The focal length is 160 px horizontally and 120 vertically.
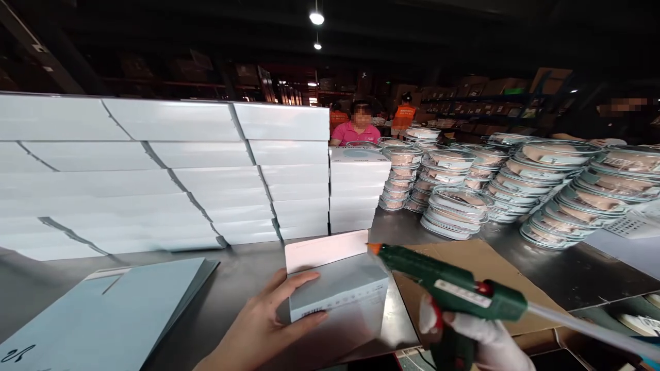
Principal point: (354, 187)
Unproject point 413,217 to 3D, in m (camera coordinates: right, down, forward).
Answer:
(0.241, 0.164, 0.672)

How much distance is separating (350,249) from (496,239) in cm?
71.4

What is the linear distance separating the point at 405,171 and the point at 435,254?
0.347 meters

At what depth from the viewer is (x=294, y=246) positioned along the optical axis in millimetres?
240

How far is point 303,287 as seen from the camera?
0.221m

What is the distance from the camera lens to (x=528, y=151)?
465mm

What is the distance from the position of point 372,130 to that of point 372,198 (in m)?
1.199

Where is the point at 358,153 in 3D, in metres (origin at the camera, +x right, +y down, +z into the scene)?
(0.010, -0.111, 0.411)

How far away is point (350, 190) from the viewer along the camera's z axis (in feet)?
1.374

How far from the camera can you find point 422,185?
61.8cm

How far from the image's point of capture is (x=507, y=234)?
2.058 ft

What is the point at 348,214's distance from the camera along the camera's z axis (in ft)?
1.625

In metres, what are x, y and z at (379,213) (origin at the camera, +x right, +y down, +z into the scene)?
(0.108, 0.147, 0.695)

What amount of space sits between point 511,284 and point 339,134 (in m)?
1.450

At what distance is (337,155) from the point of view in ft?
1.311

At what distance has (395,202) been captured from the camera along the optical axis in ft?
2.161
